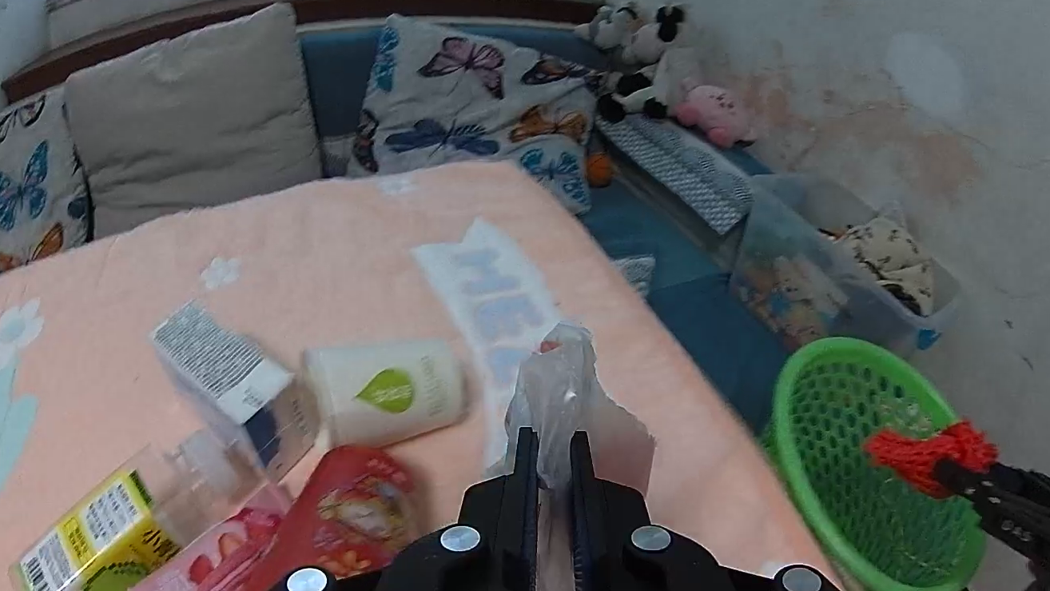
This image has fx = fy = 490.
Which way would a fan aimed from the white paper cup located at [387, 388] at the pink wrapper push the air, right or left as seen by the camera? Left.
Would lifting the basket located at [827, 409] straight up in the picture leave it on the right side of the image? Yes.
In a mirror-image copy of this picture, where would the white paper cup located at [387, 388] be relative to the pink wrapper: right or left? Left.
